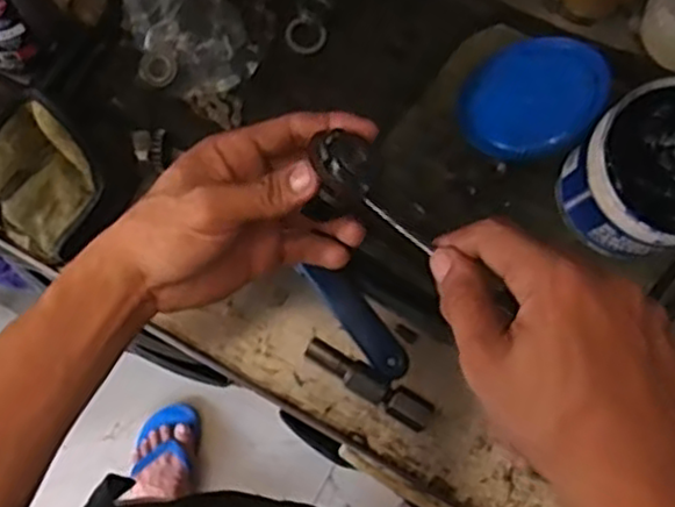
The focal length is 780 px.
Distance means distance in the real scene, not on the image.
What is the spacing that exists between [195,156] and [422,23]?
24.1 cm

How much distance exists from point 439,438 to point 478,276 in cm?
20.9

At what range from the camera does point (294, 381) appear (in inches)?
20.86

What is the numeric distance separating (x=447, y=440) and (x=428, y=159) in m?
0.197

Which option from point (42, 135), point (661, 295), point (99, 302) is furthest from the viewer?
point (661, 295)

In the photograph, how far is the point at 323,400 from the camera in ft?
1.732

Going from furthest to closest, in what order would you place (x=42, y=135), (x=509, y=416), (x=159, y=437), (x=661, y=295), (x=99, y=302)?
(x=159, y=437) → (x=661, y=295) → (x=42, y=135) → (x=99, y=302) → (x=509, y=416)

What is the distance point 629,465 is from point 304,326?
280 millimetres

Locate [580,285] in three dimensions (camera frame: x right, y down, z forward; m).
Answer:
(0.097, 0.013, 0.311)

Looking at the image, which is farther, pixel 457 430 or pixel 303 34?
pixel 303 34

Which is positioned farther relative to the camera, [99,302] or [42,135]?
[42,135]

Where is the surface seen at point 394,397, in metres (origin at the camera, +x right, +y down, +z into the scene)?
(0.037, 0.095, 0.514)

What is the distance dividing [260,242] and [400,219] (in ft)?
0.433

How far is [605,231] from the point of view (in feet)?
1.719

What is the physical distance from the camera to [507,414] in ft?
1.034

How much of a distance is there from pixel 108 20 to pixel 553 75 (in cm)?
32.2

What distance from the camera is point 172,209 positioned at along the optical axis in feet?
1.330

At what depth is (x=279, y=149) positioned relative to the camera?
0.433m

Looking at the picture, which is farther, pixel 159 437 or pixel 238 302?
pixel 159 437

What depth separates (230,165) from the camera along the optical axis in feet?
1.405

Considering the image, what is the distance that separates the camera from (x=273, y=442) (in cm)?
130.8

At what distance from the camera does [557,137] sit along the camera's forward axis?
52.9 centimetres

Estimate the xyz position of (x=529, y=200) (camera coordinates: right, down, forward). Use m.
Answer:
(0.137, -0.038, 0.559)
